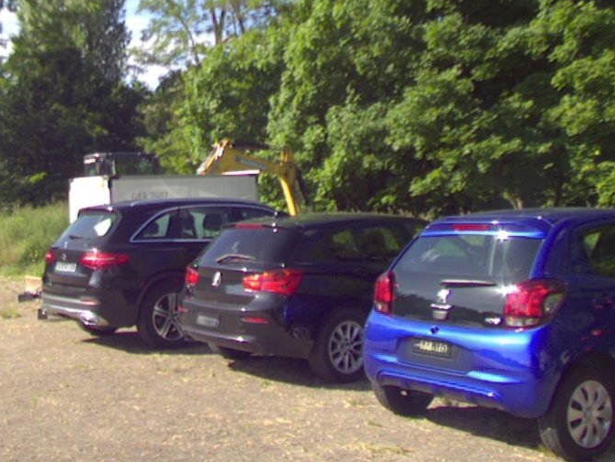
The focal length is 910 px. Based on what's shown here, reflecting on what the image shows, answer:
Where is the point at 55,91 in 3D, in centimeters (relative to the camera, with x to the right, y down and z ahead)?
(-1153, -628, 4055)

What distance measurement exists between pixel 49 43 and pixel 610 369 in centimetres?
3978

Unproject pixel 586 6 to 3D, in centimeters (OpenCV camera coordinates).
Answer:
(684, -554, 2511)

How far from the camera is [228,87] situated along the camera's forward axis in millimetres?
29213

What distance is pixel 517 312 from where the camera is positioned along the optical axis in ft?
18.8

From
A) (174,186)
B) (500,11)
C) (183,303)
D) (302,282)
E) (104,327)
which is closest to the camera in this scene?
(302,282)

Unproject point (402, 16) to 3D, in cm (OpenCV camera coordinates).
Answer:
(223, -519, 2361)

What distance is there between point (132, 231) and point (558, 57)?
18.5m

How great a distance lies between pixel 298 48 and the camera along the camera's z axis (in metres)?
25.6

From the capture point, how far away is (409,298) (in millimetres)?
6401

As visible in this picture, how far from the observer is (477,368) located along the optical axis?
20.3 feet

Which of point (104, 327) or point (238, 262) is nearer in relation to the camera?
point (238, 262)

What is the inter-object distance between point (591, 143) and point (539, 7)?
13.7 ft

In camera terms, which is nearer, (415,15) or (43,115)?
(415,15)

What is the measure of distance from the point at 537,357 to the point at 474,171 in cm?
1570

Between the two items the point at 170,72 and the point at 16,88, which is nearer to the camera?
the point at 170,72

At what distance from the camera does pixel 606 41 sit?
20640 mm

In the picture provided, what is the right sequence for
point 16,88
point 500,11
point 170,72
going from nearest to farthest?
point 500,11
point 170,72
point 16,88

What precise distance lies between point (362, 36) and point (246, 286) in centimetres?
1741

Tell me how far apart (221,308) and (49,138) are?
112 ft

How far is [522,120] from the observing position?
21.3 metres

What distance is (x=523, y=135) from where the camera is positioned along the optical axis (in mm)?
21423

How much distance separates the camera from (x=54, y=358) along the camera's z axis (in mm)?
9619
